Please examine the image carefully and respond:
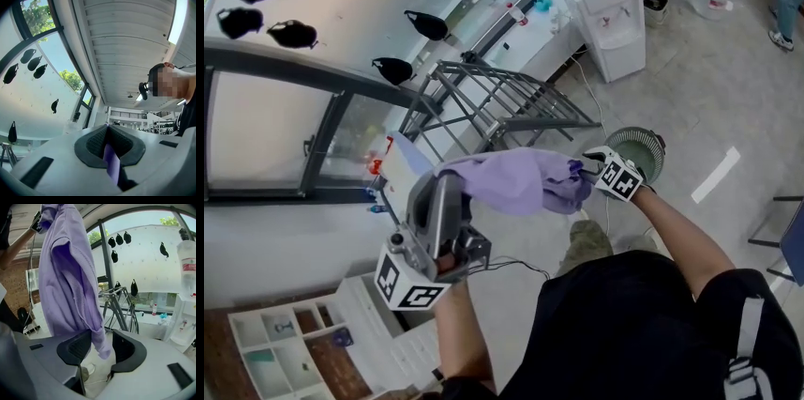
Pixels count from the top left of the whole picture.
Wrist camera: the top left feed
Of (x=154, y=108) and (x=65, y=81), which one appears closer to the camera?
(x=65, y=81)

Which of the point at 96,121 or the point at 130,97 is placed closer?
the point at 130,97

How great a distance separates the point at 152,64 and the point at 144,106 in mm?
2983

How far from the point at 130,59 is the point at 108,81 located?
114.6cm

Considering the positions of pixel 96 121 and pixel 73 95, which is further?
pixel 96 121

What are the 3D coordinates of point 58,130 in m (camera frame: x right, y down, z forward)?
(-0.888, 0.699, 1.098)

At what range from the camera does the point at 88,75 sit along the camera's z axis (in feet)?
5.539

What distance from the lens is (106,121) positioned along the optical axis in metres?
2.202

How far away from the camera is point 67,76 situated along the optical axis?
125.7 cm

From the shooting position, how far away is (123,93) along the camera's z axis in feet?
8.247

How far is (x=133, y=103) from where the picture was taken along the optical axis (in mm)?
3188

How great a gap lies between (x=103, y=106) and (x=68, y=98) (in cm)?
273.1

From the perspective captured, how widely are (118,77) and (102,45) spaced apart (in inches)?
42.57

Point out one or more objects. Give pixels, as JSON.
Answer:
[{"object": "window", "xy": [36, 23]}]

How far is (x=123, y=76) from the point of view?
1690mm

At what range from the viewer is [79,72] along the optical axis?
156.5 centimetres

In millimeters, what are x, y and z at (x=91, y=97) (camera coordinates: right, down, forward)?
(-292, -26, 2675)

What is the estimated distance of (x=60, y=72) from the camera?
1.037 m
